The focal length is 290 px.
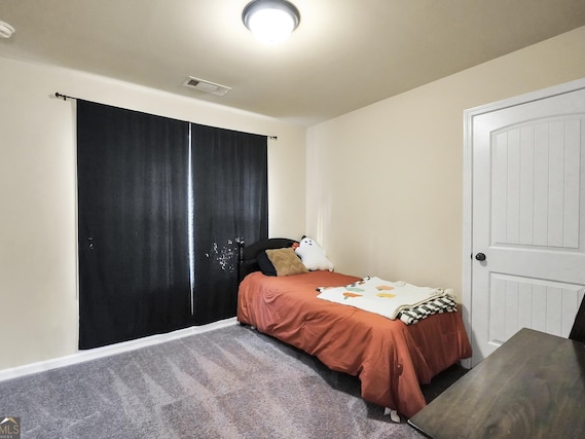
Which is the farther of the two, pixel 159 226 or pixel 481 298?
pixel 159 226

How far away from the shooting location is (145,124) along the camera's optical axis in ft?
9.16

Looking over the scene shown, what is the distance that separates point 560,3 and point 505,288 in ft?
6.15

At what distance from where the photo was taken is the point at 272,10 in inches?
66.2

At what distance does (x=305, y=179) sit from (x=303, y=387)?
8.86ft

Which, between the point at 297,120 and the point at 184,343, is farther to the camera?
the point at 297,120

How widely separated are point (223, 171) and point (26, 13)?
192 centimetres

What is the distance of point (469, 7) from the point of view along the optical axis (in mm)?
1760

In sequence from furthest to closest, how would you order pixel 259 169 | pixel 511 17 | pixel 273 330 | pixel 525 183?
pixel 259 169 > pixel 273 330 > pixel 525 183 > pixel 511 17

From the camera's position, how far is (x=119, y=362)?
250cm

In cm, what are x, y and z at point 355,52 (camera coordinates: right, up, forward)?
(47, 127, 223)

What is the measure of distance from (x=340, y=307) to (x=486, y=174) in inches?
62.5

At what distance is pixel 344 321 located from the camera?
2.13 meters

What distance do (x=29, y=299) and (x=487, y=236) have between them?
3.77 metres

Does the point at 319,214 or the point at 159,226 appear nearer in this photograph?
the point at 159,226

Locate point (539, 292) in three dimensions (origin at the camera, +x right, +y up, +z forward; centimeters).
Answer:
(176, -52, 214)

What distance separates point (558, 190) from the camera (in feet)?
6.75

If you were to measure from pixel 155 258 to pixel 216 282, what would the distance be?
721 mm

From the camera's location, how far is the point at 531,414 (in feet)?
1.93

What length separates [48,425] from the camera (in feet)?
5.71

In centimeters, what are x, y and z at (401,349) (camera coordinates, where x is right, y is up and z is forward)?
(68, -81, 185)

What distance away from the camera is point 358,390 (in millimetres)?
2137

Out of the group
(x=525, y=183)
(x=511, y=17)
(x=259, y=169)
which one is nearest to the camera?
(x=511, y=17)
